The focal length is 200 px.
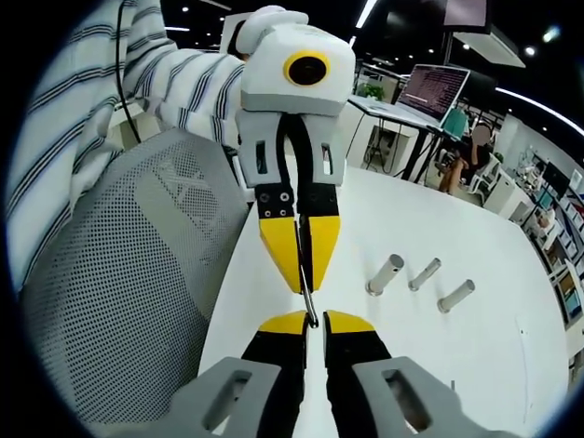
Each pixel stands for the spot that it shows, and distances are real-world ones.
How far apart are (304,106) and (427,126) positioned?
0.51 meters

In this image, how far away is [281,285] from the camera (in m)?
0.23

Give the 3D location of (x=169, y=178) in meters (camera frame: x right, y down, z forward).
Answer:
(-0.142, -0.048, 0.192)

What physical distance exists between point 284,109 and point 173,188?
0.16 m

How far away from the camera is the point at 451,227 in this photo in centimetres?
36.3

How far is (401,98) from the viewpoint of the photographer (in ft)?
2.04

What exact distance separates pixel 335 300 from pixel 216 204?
0.20 m

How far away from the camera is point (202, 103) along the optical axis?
0.598ft

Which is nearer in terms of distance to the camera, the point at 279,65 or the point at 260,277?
the point at 279,65

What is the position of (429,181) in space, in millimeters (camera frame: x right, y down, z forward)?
(1645, -466, 1927)

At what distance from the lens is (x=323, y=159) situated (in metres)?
0.13

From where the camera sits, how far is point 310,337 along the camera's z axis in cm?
18.4

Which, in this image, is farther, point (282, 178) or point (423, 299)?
point (423, 299)

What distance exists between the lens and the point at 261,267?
9.73 inches

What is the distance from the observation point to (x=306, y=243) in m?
0.12

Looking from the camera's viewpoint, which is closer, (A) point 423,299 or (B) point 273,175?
(B) point 273,175

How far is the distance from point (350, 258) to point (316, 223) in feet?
0.58

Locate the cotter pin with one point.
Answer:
(308, 300)
